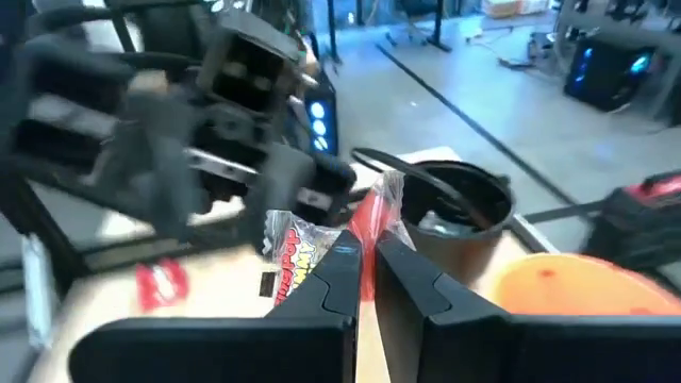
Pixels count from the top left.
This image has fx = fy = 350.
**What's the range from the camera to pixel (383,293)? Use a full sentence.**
Measured from the camera, pixel (383,293) is 8.7 centimeters away.

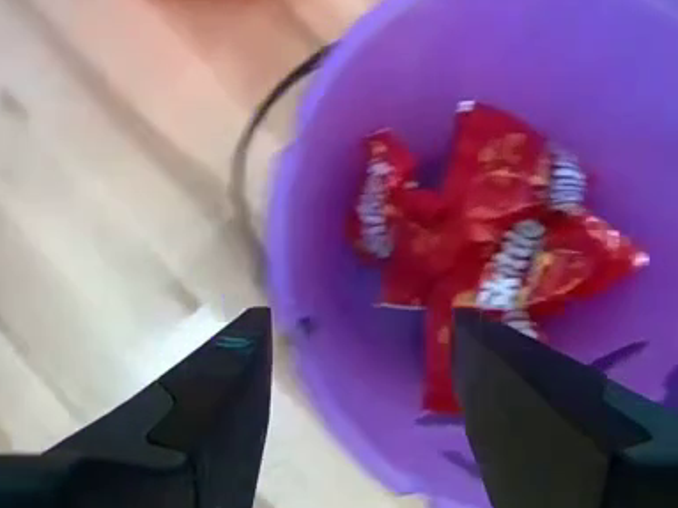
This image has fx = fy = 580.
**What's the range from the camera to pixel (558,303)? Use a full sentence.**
Measured from the camera, pixel (558,303) is 27.5 centimeters away.

